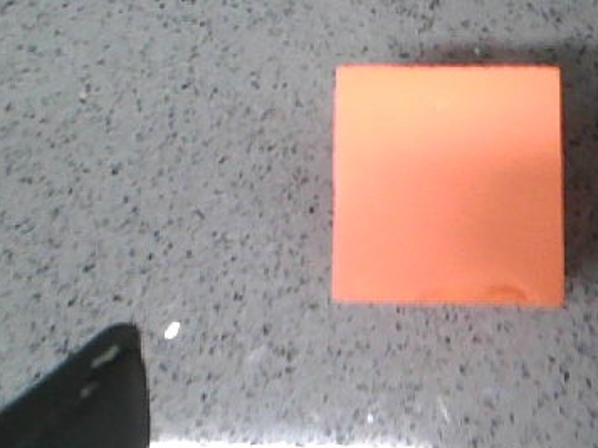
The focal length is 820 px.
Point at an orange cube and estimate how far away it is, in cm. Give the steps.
Pixel: (447, 150)
Endpoints: (448, 66), (448, 302)
Apparent size = 302 - 66 = 236 px
Actual size: about 6.2 cm
Depth = focal length * actual size / apparent size = 820 * 6.2 / 236 = 21.5 cm
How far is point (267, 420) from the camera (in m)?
0.270
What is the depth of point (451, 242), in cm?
21.3
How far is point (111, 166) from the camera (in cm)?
28.5
